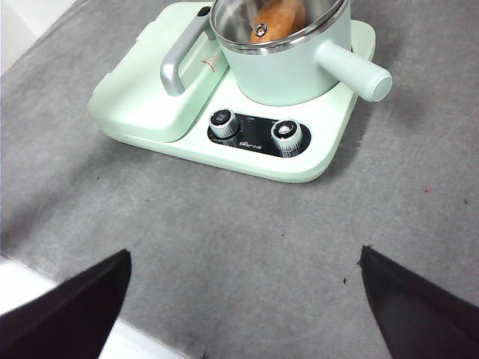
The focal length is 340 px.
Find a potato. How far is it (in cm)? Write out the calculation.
Location: (278, 19)
Edge pixels: (252, 21), (304, 21)
Apparent span = 304 - 252 = 52 px
True span ≈ 6.2 cm
Distance = focal length × true span / apparent span = 340 × 6.2 / 52 = 40.5 cm
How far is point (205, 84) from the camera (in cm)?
45.6
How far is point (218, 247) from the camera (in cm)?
40.1
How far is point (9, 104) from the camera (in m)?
0.718
